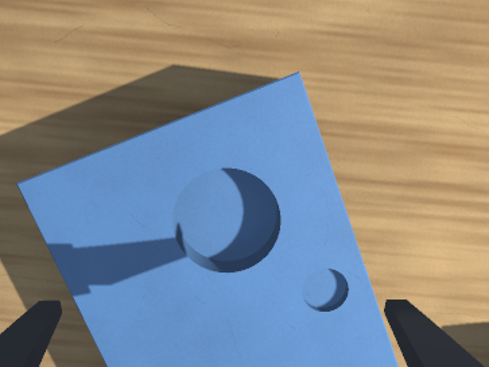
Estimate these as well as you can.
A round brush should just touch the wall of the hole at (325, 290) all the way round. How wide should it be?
0.6 inches
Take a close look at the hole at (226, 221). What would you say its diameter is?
1.3 inches
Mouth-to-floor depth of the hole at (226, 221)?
0.4 inches
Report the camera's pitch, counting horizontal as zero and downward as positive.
80 degrees
